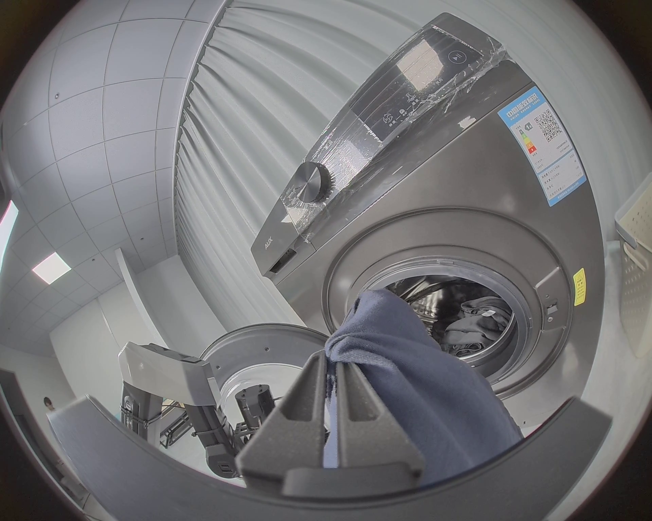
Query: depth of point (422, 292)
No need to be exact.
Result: In camera coordinates, point (422, 292) has a depth of 22 inches.
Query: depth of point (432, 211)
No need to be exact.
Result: In camera coordinates, point (432, 211) has a depth of 7 inches.
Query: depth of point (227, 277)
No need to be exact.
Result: In camera coordinates, point (227, 277) has a depth of 76 inches.
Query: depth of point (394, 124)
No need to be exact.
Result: In camera coordinates, point (394, 124) has a depth of 6 inches.
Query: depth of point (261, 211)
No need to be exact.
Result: In camera coordinates, point (261, 211) has a depth of 44 inches.
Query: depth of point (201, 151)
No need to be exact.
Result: In camera coordinates, point (201, 151) has a depth of 50 inches.
